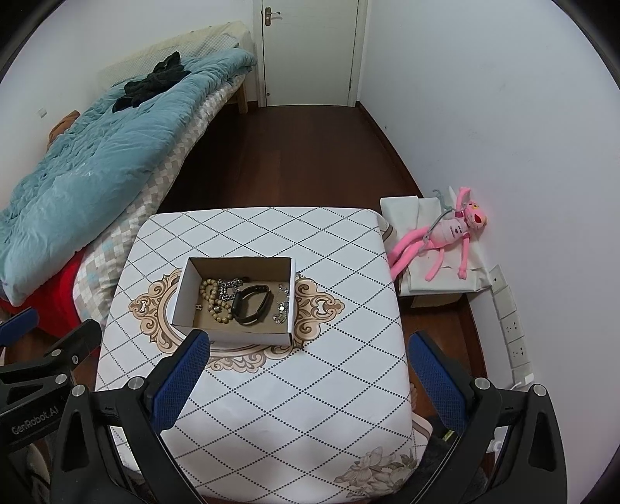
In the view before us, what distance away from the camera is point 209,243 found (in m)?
0.459

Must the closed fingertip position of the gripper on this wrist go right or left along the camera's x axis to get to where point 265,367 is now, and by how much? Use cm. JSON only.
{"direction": "left", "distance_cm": 6.6}

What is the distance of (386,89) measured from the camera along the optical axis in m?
1.256

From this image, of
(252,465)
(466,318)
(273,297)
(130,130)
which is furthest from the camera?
(466,318)

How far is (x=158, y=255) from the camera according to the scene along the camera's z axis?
440mm

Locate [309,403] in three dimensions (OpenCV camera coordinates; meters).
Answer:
(0.001, 0.204, 0.308)

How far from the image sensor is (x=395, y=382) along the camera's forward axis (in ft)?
1.059

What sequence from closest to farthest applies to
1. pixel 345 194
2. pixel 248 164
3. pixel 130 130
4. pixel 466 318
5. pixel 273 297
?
pixel 273 297
pixel 130 130
pixel 466 318
pixel 345 194
pixel 248 164

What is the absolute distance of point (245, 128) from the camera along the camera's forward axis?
162.3 cm

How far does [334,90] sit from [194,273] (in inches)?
86.01

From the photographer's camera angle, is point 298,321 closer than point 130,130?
Yes

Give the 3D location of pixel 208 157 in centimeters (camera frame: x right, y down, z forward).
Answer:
(-65.9, -70.1, 138.2)

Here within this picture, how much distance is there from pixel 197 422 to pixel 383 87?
6.313 ft

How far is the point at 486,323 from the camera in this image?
66.5cm

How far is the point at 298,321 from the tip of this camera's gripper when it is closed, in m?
0.257

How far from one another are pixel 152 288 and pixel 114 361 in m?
0.171

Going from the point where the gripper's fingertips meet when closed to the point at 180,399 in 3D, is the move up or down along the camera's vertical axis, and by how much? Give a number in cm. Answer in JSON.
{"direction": "down", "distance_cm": 1.7}

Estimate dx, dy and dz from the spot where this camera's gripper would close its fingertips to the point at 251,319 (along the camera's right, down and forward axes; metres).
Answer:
(-0.090, 0.051, 0.233)

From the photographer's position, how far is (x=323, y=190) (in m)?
1.213

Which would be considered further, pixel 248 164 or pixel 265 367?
pixel 248 164

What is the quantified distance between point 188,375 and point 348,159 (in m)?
1.512

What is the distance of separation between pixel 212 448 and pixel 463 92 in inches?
48.31

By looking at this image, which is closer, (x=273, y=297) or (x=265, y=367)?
(x=265, y=367)

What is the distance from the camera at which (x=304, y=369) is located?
0.337 meters

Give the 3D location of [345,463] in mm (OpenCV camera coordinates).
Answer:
(54, 290, 254)

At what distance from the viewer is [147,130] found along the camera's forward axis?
1.723ft

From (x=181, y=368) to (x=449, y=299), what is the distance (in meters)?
0.901
